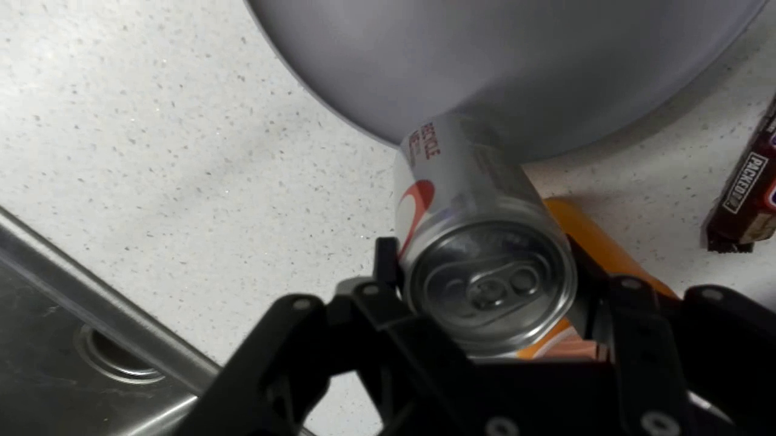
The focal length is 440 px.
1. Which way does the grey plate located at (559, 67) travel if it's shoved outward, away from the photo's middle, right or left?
Right.
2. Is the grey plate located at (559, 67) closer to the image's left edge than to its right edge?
No.
